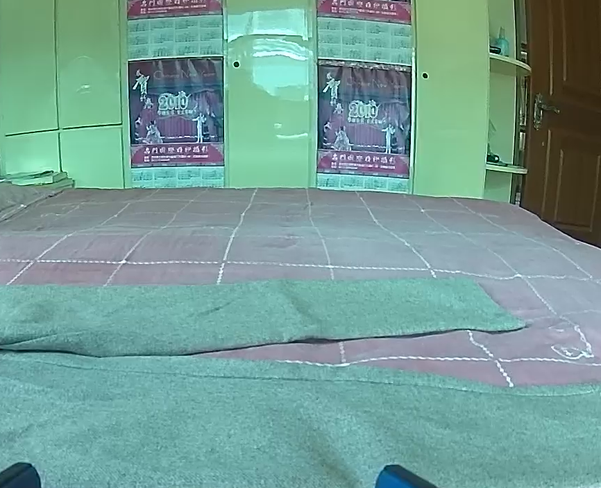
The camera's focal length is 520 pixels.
Measured from the camera, the spot at pixel [166, 148] is 2.08 m away.
Relative to the camera, the spot at pixel [370, 149] sits at a depth of 2.13 m.
The distance between the lens and the spot at pixel [69, 133] is 2.03 m.
The spot at pixel [104, 30] appears at a camera distance of 1.94 m.
The spot at pixel [69, 133] lies at a distance from the spot at pixel [558, 186] of about 2.46 m.
The estimated depth of the spot at pixel [574, 99] from the camera is 2.53 m.
The spot at pixel [166, 148] and the spot at pixel [104, 30] sit about 0.59 m from each other.
